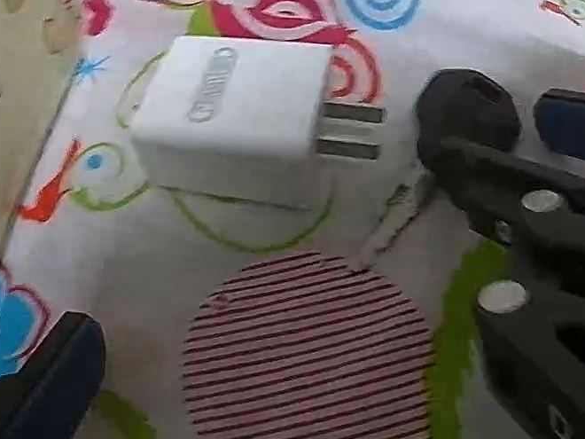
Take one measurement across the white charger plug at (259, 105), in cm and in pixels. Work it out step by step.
Real span ≈ 4.2 cm
Opposite edges: (246, 199), (269, 41)
Span in the image = √((269 − 246)² + (199 − 41)²) = 160 px
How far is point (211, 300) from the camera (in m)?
0.13
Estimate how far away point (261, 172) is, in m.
0.13
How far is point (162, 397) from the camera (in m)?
0.11
